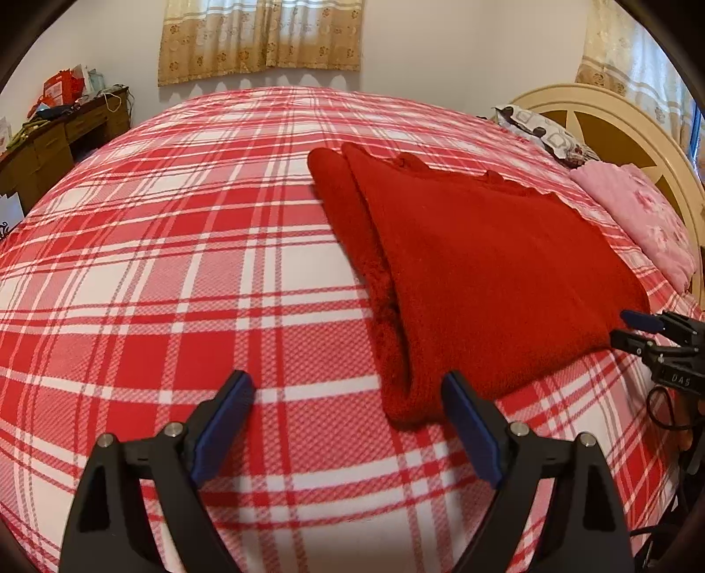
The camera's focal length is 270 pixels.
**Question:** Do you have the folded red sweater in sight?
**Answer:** yep

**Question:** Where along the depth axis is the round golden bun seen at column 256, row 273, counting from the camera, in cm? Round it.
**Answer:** round golden bun not found

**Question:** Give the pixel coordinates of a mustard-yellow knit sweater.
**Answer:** not in the image

